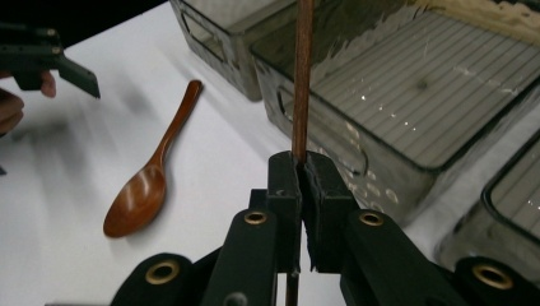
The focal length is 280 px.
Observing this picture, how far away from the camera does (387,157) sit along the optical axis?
139mm

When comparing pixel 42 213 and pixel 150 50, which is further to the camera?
pixel 150 50

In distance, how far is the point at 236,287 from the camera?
0.158 ft

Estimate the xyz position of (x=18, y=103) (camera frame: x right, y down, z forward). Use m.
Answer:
(-0.249, -0.049, 0.273)

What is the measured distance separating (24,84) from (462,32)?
1.395 ft

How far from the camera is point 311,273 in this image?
17.7 cm

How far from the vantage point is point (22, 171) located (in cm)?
28.1

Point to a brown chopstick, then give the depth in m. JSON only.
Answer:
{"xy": [303, 77], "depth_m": 0.084}

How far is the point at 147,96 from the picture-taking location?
0.32m

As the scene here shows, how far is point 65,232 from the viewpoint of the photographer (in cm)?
22.9

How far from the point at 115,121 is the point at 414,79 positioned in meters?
0.31

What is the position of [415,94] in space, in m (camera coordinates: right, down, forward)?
(0.132, -0.053, 0.249)

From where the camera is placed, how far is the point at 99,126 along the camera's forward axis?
0.30 metres

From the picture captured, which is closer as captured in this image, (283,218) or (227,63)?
(283,218)

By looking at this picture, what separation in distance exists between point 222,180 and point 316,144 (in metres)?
0.08

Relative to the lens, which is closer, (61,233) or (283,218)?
(283,218)

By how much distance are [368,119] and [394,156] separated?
0.12 meters

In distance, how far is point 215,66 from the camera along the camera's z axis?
309 millimetres
